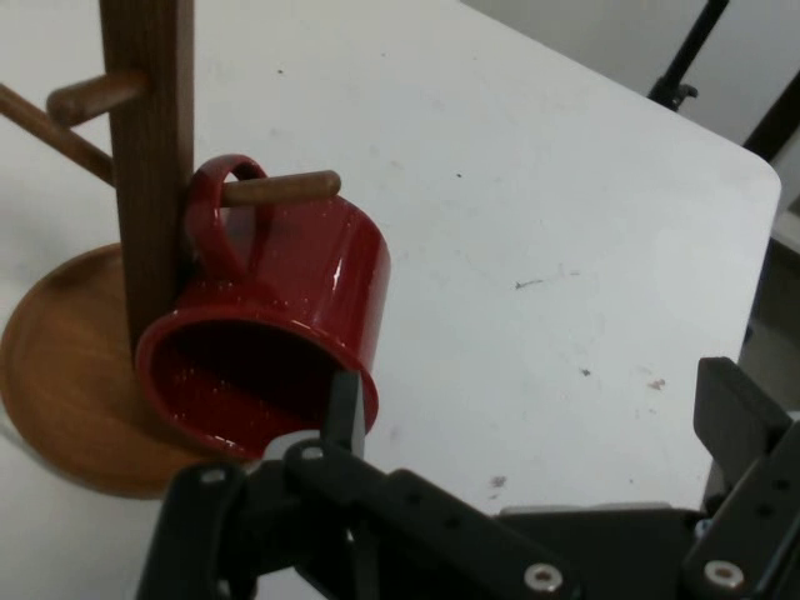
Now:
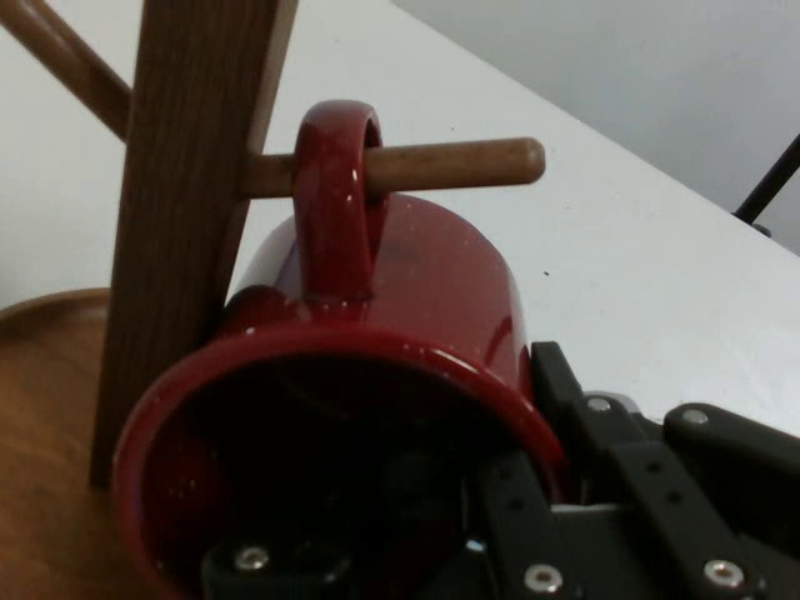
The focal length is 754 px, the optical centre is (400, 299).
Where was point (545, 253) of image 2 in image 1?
[462, 157]
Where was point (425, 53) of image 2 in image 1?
out of view
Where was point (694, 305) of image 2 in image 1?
[588, 187]
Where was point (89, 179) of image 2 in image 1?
hidden
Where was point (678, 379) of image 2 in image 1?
[562, 251]
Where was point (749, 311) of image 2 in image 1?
[638, 186]
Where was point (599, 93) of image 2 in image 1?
out of view
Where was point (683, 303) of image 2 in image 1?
[579, 186]
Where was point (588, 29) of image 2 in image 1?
out of view
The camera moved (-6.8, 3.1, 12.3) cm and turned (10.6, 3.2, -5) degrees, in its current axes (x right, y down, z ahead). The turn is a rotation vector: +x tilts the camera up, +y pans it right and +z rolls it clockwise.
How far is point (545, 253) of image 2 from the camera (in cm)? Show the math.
In image 1: (462, 157)
Lens distortion: small
Without the rotation = (462, 157) rotated by (-10.6, -3.2, 5) degrees = (425, 302)
Shift in x = 425 - 545 = -120 px
Pixels from centre = 425 - 400 = 25 px
Depth = (focal length · move right - pixels from centre · move ahead) / shift = (754 · (-6.8) - 25 · 12.3) / (-120) = (-5127.2 - 307.5) / (-120) = -5434.7 / (-120) = 45.3 cm
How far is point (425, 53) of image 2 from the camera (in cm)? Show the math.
In image 1: out of view, so can't triangulate
Estimated depth ≈ 59.6 cm
